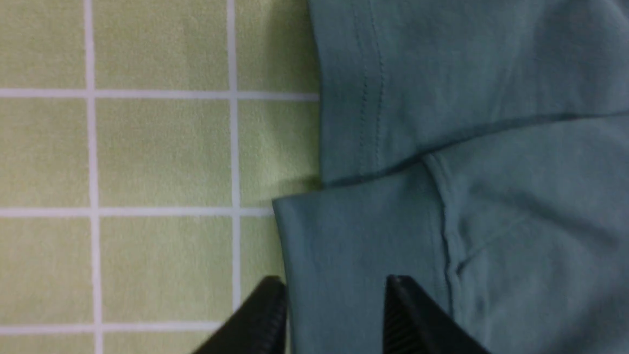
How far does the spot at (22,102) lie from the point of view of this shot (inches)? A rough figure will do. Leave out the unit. 6
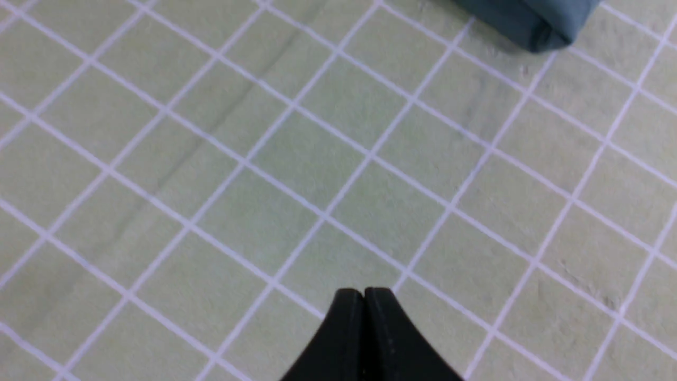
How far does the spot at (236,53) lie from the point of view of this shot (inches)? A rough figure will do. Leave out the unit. 10
